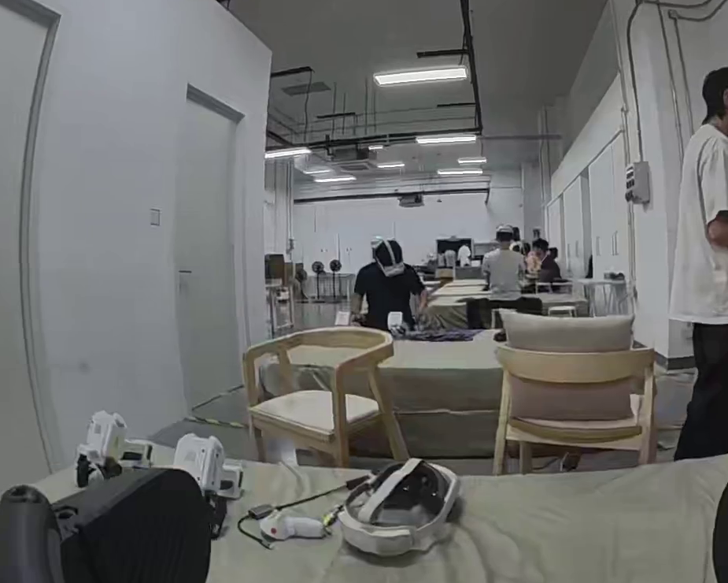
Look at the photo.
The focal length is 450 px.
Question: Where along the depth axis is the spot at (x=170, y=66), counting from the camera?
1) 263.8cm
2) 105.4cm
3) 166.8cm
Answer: 1

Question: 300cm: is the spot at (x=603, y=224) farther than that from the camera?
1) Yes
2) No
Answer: 1

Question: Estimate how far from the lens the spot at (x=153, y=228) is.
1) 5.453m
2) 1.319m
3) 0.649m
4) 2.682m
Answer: 4

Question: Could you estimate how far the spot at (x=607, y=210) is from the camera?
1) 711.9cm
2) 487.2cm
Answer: 2

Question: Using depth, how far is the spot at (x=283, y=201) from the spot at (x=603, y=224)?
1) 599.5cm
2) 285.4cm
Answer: 1

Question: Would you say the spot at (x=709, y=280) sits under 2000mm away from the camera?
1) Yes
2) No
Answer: 1

